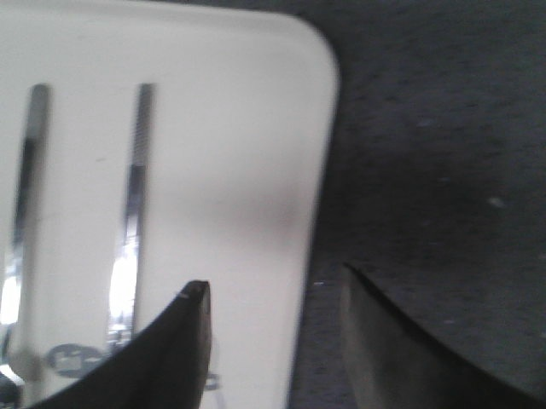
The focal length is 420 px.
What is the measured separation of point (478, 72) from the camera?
8.43 inches

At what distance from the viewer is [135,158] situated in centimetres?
21.4

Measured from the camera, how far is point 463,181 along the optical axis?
218mm

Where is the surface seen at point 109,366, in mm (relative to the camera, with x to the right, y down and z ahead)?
(-28, 30, 74)

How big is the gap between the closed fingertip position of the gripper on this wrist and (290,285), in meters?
0.103

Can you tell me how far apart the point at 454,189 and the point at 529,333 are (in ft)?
0.284

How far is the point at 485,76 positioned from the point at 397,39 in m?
0.048

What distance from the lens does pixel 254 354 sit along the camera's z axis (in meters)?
0.221

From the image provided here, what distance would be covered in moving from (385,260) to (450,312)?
0.145 ft

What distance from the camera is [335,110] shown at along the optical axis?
215 millimetres

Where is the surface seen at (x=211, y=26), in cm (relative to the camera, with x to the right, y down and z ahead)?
(-2.9, -8.2, 20.7)

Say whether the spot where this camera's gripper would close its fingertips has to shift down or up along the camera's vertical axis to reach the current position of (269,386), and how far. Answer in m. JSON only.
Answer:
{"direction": "down", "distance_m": 0.069}

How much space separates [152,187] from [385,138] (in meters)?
0.122

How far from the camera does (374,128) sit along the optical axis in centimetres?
21.6

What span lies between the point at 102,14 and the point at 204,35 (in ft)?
0.163

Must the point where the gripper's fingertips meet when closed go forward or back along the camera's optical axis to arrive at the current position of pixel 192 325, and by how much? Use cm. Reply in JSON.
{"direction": "back", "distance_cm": 2.5}

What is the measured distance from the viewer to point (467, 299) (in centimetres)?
22.1

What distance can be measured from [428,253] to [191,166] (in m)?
0.131

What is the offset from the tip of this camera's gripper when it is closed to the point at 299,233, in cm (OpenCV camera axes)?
(1.2, -1.2, 9.9)

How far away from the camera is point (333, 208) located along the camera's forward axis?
0.218 meters

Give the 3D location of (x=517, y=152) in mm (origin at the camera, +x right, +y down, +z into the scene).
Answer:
(126, -22, 217)

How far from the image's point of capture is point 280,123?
0.698 feet
